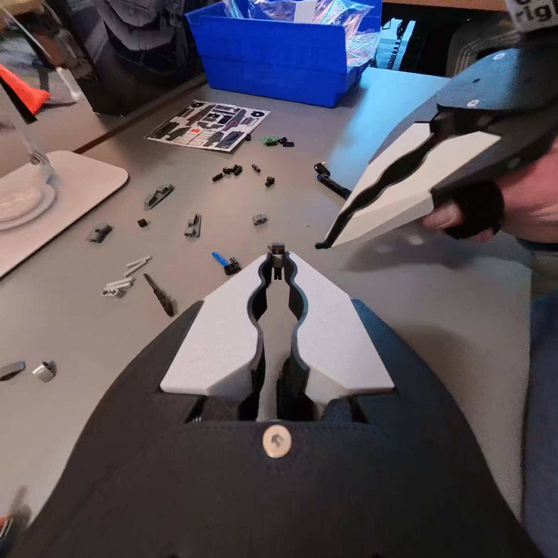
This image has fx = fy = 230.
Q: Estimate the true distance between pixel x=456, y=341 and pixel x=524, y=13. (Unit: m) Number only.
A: 0.203
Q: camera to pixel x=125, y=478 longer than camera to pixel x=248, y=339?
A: no
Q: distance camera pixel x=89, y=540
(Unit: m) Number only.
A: 0.038
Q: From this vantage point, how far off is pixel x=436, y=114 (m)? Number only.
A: 0.159
